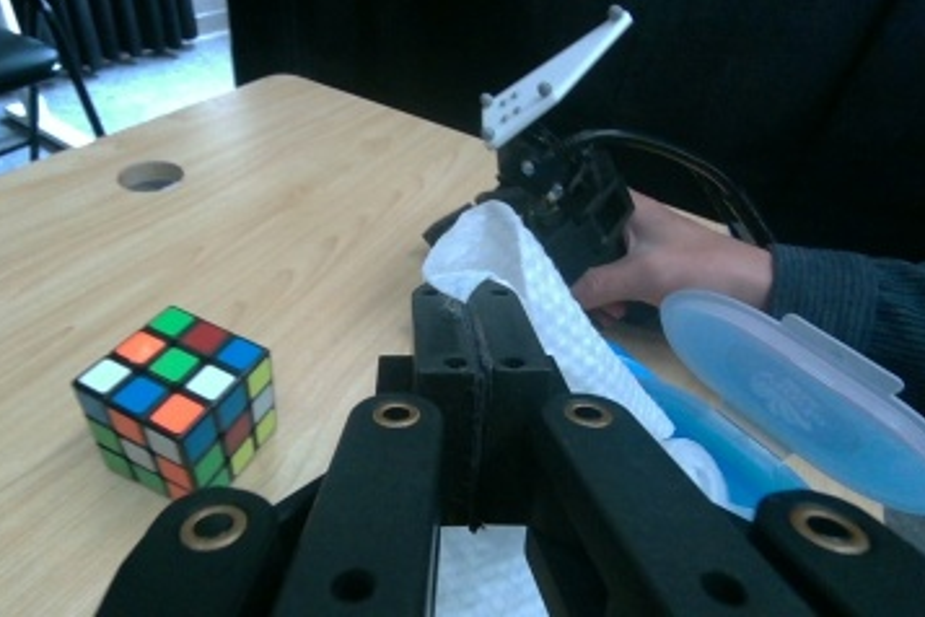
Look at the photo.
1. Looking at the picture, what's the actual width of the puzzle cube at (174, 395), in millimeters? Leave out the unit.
87
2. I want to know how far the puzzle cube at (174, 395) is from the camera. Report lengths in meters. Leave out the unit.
0.220
